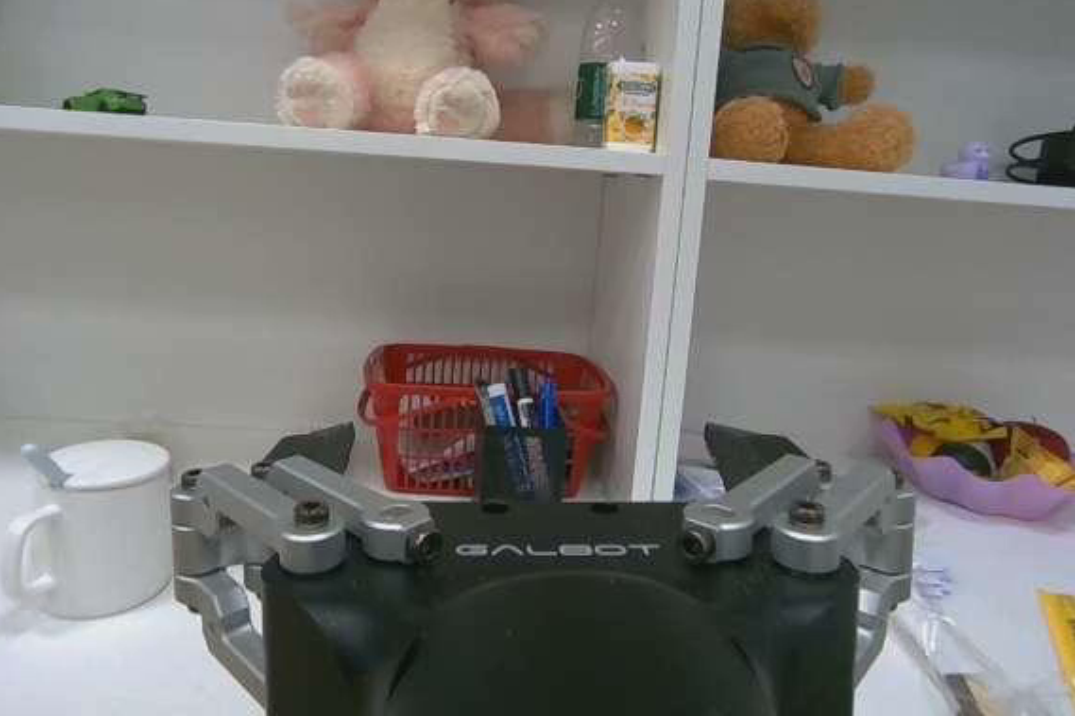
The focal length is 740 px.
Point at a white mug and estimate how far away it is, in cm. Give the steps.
Pixel: (91, 524)
Edge pixels: (86, 443), (86, 618)
Size in pixels = 618 - 443 = 175 px
True size ≈ 12.0 cm
Depth = focal length · true size / size in pixels = 740 · 12.0 / 175 = 50.7 cm
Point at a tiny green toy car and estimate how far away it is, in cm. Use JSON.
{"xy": [104, 101], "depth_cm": 64.0}
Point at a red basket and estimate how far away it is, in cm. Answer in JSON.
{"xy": [450, 397], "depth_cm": 69.2}
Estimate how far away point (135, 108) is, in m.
0.653
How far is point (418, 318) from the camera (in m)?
0.871
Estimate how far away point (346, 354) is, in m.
0.870
